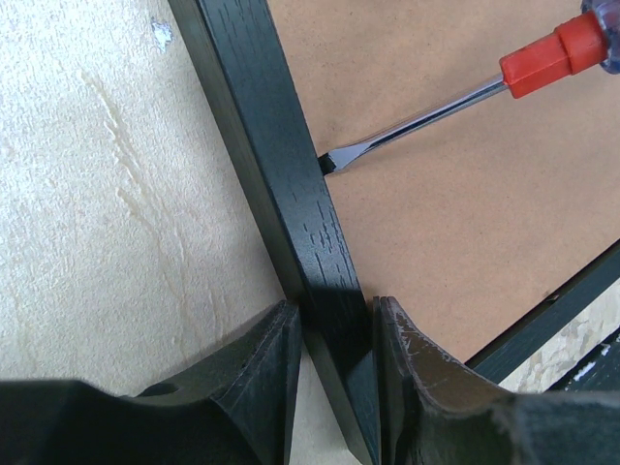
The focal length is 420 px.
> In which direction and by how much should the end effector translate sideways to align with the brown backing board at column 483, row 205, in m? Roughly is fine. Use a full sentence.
I need to move sideways to line up with the brown backing board at column 483, row 205, and the move is 0.06 m right.
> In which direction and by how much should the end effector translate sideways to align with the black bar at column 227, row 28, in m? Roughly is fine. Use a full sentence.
I need to move sideways to line up with the black bar at column 227, row 28, and the move is 0.03 m left.
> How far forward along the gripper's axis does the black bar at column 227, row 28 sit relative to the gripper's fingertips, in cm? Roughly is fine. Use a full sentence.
Looking down the gripper's axis, the fingertips are behind the black bar at column 227, row 28 by 3 cm.
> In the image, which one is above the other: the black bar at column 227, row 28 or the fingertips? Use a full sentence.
The black bar at column 227, row 28 appears above the fingertips in the image.
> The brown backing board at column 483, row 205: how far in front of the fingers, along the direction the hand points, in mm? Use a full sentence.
Along the gripper's pointing direction, the brown backing board at column 483, row 205 lies ahead of the fingertips by 48 mm.
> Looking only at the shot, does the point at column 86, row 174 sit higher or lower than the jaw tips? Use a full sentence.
In the shot, the point at column 86, row 174 appears higher than the jaw tips.
